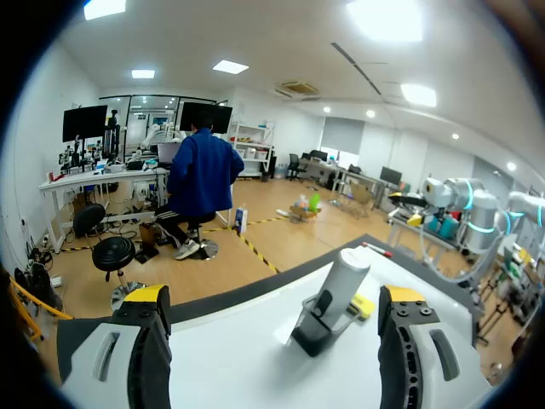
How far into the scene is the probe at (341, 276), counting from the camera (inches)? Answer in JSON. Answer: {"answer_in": 8.0}
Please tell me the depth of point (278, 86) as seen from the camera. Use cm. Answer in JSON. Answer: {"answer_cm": 366.2}
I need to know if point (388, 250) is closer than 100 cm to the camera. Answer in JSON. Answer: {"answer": true}
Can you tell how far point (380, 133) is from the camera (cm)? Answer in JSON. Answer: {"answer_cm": 428.4}
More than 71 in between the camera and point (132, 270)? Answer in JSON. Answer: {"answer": false}
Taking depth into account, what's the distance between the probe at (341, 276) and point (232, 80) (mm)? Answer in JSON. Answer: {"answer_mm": 4828}
